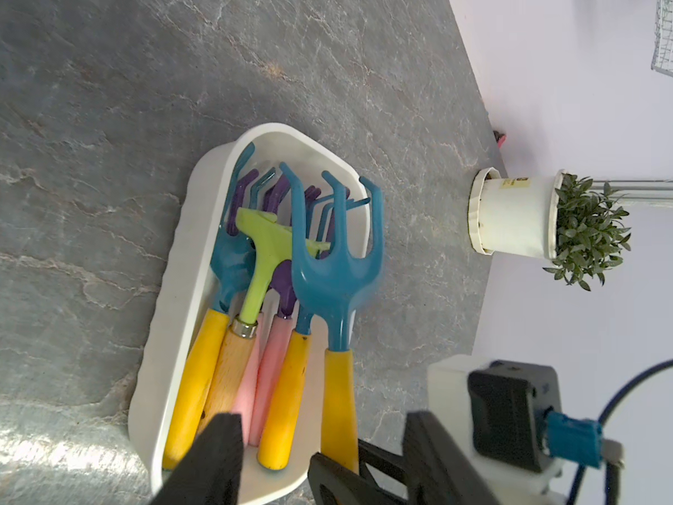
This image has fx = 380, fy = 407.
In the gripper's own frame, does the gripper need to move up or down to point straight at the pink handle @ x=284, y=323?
Down.

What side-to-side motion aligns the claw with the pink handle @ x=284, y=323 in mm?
Left 26 mm.

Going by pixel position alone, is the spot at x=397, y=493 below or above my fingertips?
Below.

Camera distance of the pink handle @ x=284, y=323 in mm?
308 mm.

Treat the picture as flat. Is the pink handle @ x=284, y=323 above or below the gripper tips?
Above.

